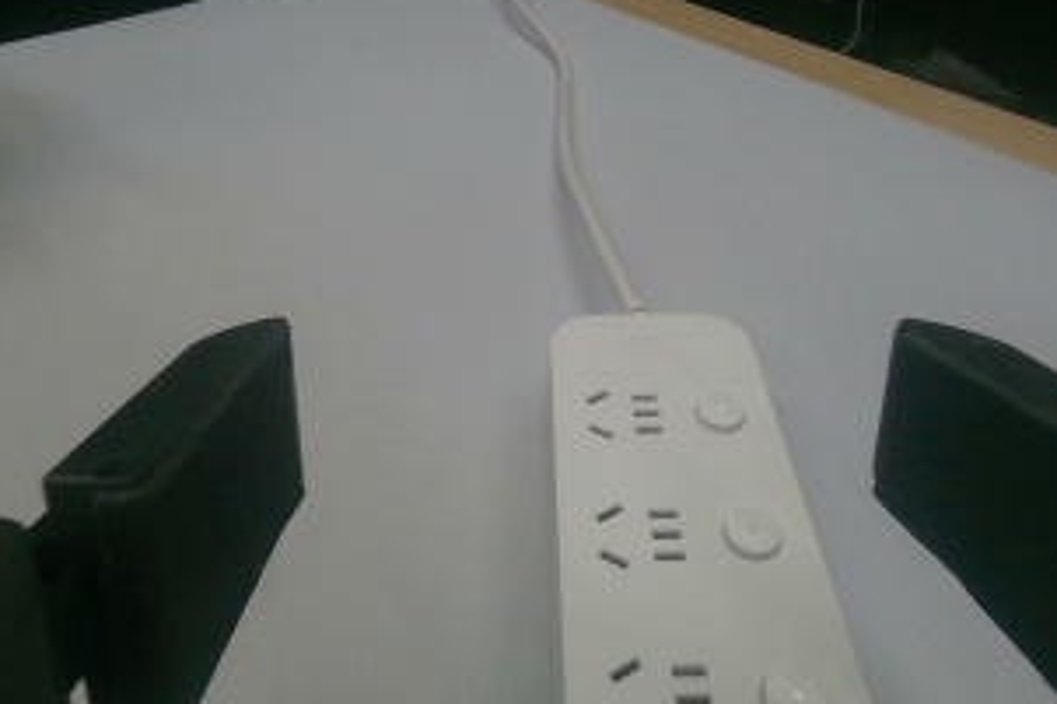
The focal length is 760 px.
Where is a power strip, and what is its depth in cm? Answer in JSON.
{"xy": [691, 523], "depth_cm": 19.9}
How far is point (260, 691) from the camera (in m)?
0.20
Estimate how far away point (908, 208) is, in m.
0.36
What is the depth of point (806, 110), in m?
0.43
